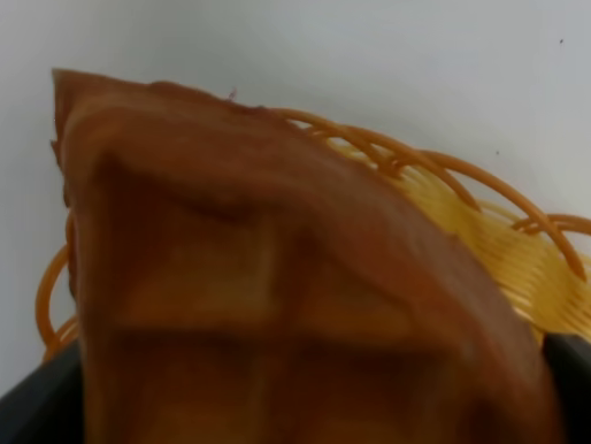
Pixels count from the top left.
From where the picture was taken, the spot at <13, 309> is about 244 millimetres away.
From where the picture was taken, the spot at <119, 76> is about 243 millimetres away.
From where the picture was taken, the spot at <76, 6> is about 249 millimetres away.
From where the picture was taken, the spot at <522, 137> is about 214 millimetres away.
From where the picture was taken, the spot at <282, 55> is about 232 millimetres away.
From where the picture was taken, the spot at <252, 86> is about 233 millimetres away.
